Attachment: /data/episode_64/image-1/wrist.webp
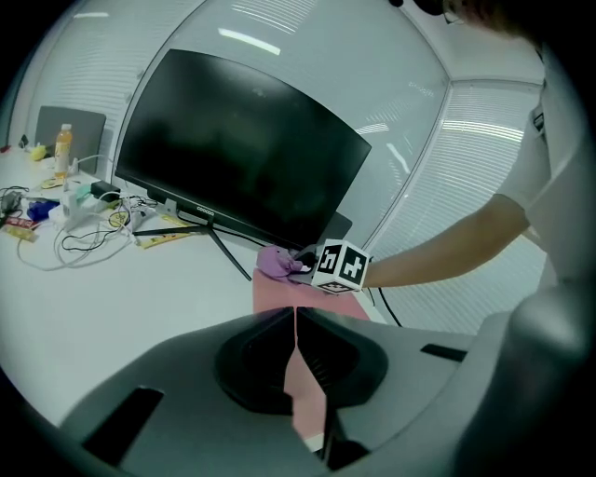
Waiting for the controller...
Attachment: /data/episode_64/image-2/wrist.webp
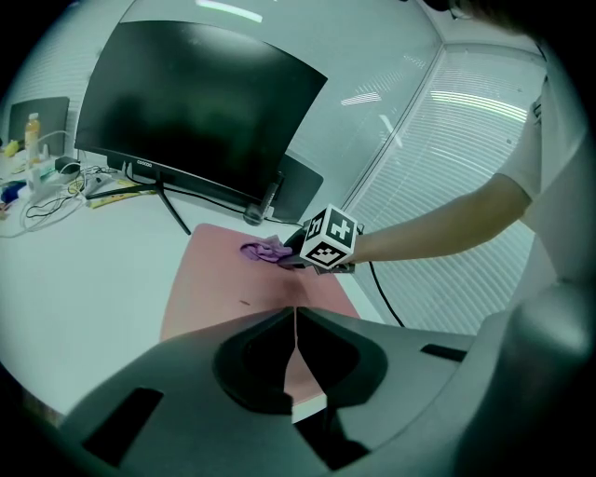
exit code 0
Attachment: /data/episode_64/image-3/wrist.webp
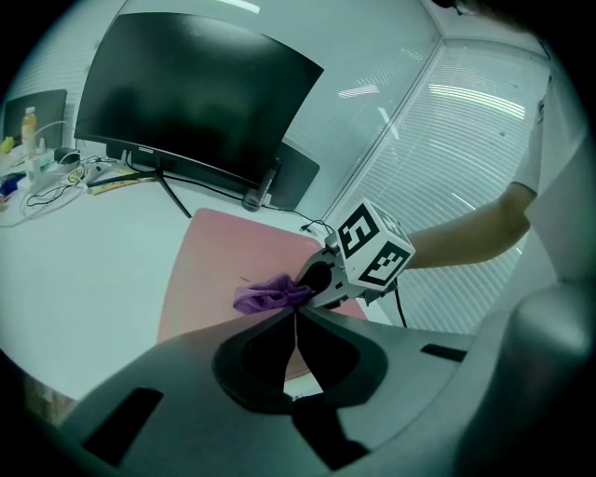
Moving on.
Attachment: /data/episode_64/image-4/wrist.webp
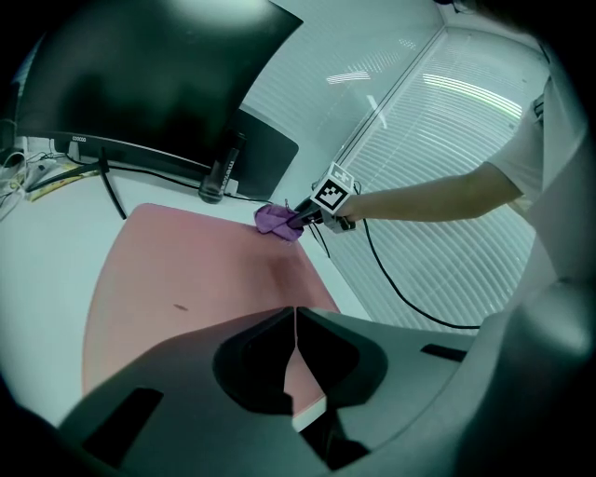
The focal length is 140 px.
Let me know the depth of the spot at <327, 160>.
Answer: It's about 0.553 m away.
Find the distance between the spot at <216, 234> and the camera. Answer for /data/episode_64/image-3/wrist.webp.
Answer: The depth is 0.303 m.
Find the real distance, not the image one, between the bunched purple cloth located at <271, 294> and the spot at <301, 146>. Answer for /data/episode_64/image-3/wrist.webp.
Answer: That's roughly 0.559 m.
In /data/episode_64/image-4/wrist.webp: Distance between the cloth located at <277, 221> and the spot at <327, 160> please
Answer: Roughly 0.377 m.
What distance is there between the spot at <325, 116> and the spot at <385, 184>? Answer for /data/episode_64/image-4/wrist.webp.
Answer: Just about 0.335 m.
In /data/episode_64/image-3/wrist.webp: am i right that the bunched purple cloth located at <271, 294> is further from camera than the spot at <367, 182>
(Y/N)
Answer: N
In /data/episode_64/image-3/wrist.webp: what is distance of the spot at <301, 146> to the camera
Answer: Looks like 0.513 m.
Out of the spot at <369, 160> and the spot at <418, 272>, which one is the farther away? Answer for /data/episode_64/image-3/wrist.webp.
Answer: It's the spot at <369, 160>.
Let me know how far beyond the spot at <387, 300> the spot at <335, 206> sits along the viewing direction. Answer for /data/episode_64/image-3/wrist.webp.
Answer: Estimated 0.295 m.
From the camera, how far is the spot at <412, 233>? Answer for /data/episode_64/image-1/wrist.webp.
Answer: Around 0.585 m.
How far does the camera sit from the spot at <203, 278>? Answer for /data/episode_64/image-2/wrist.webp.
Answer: Depth: 0.225 m.
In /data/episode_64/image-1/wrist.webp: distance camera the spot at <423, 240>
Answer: The camera is 0.530 m from the spot at <423, 240>.
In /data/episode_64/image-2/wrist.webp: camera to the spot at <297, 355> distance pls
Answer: I'd estimate 0.198 m.
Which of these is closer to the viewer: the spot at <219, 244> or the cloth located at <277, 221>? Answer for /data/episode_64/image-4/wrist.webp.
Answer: Looks like the spot at <219, 244>.
